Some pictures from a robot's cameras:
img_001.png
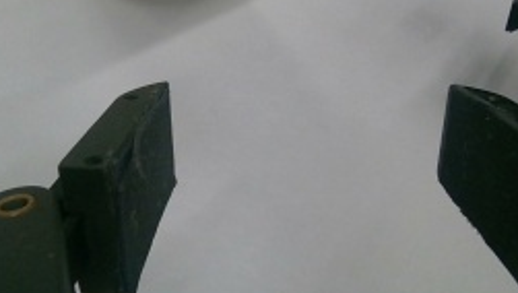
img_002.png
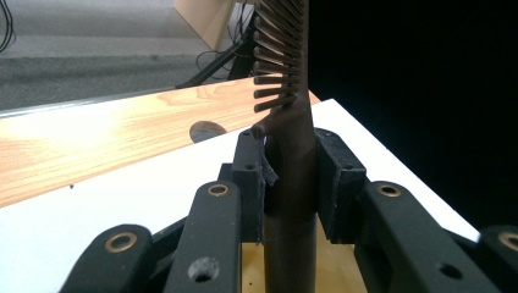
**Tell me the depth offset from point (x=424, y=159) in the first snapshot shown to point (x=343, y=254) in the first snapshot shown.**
approximately -56 mm

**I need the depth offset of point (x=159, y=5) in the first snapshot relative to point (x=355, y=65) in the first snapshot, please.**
approximately -48 mm

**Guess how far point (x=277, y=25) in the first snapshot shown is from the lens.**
approximately 265 mm

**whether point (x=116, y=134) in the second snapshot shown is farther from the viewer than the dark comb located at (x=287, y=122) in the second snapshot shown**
yep

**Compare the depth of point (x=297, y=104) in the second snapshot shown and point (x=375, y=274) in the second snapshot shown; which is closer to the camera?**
point (x=375, y=274) in the second snapshot shown

